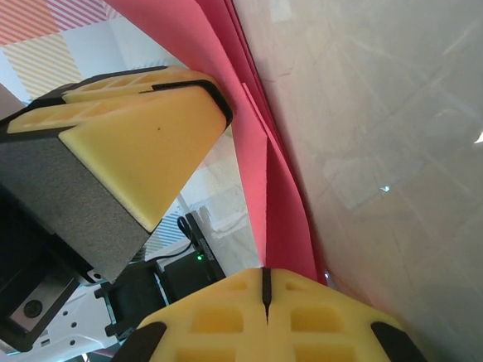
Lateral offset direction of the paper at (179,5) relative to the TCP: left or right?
left

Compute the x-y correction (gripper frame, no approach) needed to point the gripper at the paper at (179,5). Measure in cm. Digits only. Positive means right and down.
[-2.3, -7.2]

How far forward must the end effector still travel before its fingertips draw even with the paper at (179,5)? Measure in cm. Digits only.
2.5

